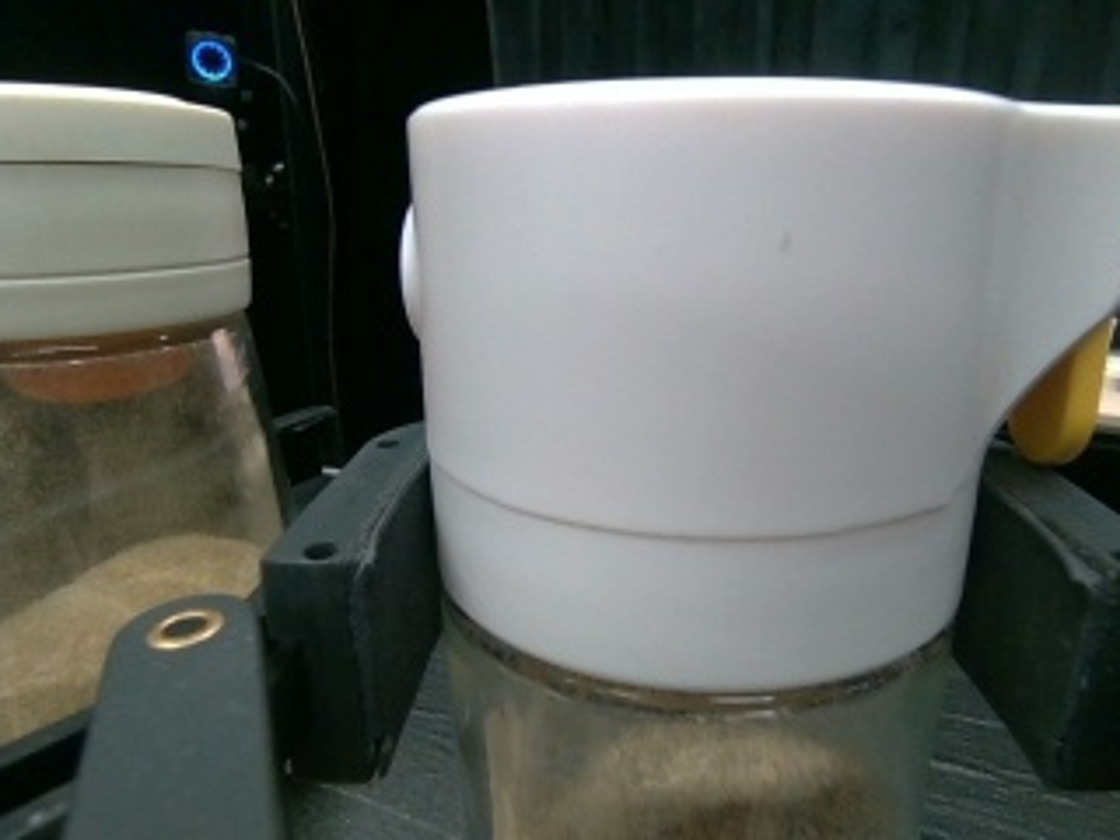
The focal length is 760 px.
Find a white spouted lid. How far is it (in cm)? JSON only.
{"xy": [64, 232], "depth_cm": 11.0}
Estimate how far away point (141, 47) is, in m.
1.012
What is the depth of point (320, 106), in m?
1.159
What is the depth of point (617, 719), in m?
0.071
